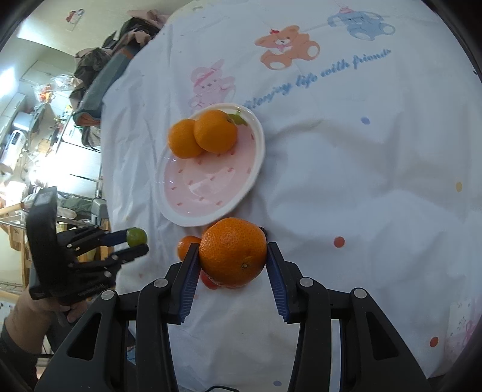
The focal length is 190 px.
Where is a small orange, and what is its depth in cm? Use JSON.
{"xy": [214, 131], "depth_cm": 22.7}
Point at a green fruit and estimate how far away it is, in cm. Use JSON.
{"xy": [136, 236], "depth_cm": 21.9}
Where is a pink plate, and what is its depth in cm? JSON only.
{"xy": [198, 189], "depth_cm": 28.1}
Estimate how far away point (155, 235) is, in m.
0.298
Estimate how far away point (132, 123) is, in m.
0.432
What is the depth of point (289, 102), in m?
0.213
